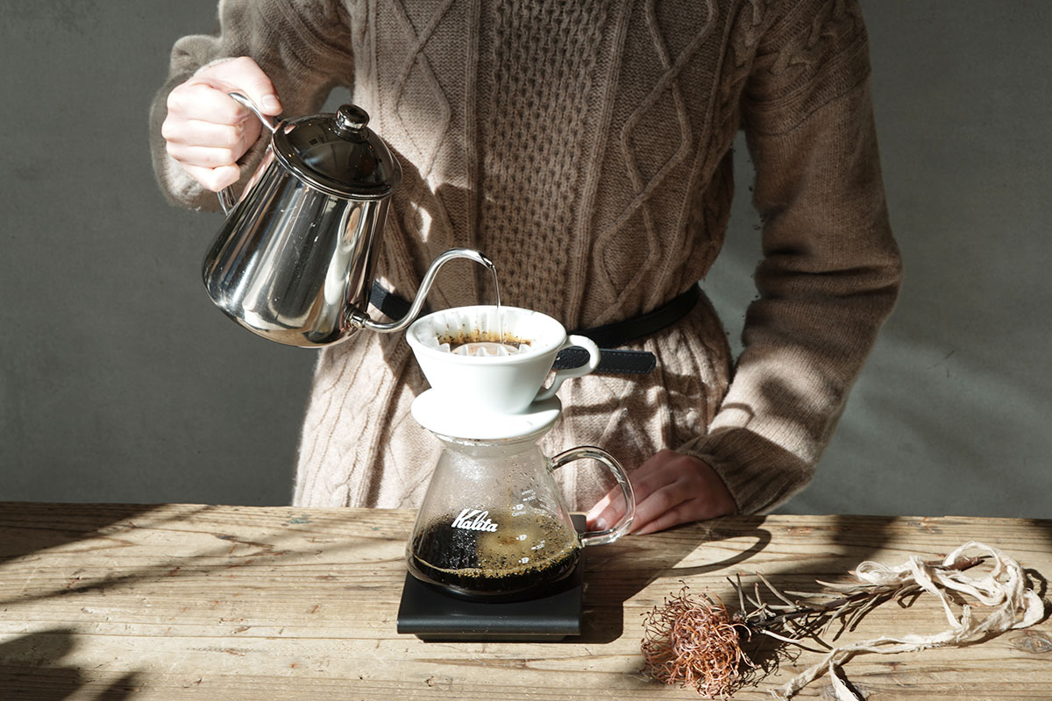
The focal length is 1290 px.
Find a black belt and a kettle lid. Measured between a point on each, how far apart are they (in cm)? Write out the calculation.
Black belt: pixel (596, 336), depth ≈ 115.6 cm
Kettle lid: pixel (337, 153), depth ≈ 85.8 cm
Gap in the image plane ≈ 22.2 cm
Depth gap = 115.6 − 85.8 = 29.8 cm
Straight-line distance = √(gap in the image plane² + depth gap²) = √(22.2² + 29.8²) = 37.2 cm
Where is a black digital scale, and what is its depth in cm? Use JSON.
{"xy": [493, 617], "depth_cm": 86.0}
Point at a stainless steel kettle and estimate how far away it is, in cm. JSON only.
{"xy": [309, 233], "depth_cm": 88.1}
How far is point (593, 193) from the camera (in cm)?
109.7
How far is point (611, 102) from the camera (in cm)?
107.0
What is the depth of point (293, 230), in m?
0.882
